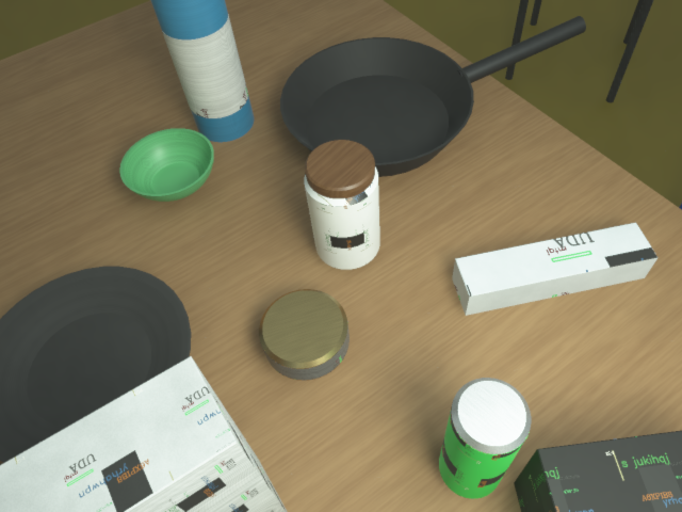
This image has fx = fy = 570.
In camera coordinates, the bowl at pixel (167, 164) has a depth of 72 cm.
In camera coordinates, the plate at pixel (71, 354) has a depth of 58 cm.
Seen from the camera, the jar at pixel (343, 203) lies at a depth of 53 cm.
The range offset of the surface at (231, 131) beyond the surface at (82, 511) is 45 cm.
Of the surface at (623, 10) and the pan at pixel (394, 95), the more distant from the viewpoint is the surface at (623, 10).
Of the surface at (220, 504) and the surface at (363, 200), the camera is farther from the surface at (363, 200).
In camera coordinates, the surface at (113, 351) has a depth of 58 cm.
